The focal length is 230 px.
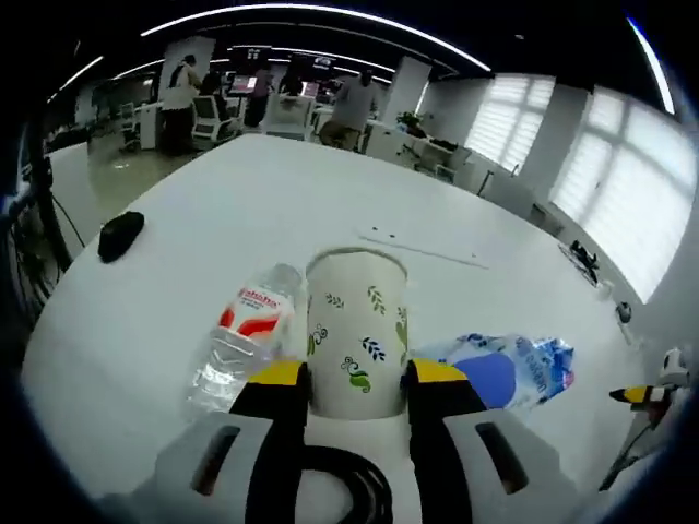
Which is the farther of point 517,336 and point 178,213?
point 178,213

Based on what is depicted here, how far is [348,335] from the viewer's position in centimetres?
9.0

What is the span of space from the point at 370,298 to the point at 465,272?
358 millimetres

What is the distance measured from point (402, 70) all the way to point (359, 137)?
360.0 cm

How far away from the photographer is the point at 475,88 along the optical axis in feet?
11.130

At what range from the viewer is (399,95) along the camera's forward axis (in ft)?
14.792

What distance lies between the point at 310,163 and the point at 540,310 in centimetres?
69.7

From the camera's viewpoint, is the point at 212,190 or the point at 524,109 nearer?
the point at 212,190

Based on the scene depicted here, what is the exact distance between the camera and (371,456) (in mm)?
139

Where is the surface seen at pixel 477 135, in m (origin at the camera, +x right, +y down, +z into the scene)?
(2.270, -2.356, 3.464)

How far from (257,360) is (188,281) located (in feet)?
0.509

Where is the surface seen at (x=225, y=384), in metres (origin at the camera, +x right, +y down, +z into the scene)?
(-0.085, 0.080, 0.116)

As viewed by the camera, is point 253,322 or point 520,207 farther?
point 520,207

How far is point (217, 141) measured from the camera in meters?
1.979

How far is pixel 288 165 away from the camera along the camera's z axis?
1.816 feet

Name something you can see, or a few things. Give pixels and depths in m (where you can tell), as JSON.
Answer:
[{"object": "water bottle", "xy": [243, 333]}, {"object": "white tabletop", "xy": [273, 207], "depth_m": 0.375}, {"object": "paper cup", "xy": [356, 333], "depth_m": 0.090}]

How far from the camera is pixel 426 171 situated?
9.276 feet

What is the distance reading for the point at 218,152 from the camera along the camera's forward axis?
0.531m
